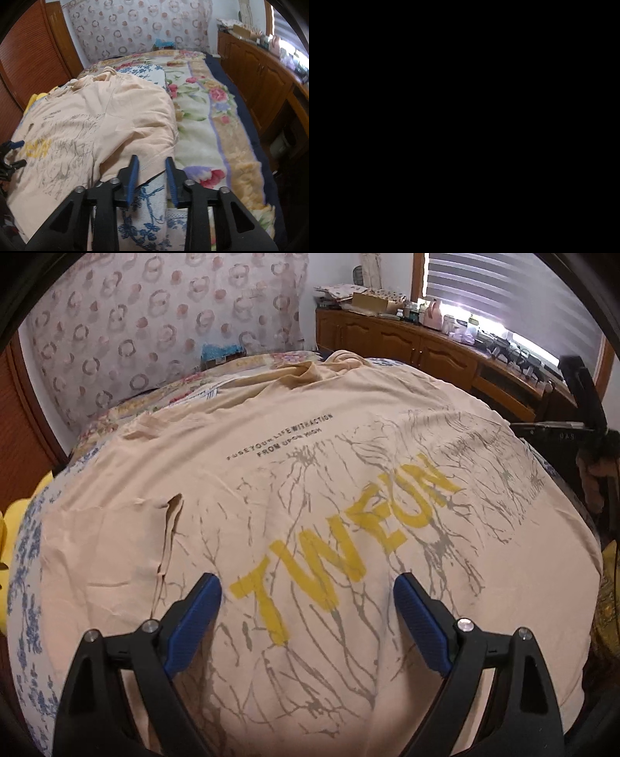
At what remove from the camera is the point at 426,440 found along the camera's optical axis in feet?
0.631

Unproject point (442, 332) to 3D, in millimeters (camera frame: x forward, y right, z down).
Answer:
(1039, 879, -1155)

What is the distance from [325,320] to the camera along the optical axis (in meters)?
1.607

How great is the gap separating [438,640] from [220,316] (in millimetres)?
2124

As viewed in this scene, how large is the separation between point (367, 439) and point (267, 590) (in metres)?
0.144

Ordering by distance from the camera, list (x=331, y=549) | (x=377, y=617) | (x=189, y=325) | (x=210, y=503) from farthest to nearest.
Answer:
(x=189, y=325), (x=210, y=503), (x=331, y=549), (x=377, y=617)

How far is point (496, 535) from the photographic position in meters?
0.131

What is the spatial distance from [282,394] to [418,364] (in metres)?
1.365

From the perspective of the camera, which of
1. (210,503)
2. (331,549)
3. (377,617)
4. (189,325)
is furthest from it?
(189,325)

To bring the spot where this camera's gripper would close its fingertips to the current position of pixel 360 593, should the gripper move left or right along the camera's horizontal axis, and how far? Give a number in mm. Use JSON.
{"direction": "right", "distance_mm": 27}

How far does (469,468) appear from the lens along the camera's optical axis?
17.1 cm

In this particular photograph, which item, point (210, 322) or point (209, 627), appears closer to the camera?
point (209, 627)

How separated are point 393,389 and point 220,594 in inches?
10.60

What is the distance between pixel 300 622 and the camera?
10.6cm

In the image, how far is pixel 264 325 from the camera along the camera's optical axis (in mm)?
1514

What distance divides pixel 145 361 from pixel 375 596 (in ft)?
6.798

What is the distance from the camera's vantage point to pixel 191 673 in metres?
0.086

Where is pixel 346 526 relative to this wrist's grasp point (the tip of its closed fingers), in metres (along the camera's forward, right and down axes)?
(0.009, 0.023, -0.025)

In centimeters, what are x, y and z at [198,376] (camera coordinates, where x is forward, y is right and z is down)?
(102.0, -57.8, -70.5)

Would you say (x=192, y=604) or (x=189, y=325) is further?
(x=189, y=325)

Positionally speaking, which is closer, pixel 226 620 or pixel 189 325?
pixel 226 620

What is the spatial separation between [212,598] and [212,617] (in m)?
0.013

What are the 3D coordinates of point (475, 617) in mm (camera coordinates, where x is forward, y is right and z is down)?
(98, 94, 60)

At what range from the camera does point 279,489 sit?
0.157m

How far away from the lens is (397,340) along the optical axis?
1157mm

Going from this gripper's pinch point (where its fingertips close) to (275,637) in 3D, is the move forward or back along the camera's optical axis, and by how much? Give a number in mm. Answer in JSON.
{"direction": "back", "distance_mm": 30}

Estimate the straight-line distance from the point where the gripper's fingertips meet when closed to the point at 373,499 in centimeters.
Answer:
5.8
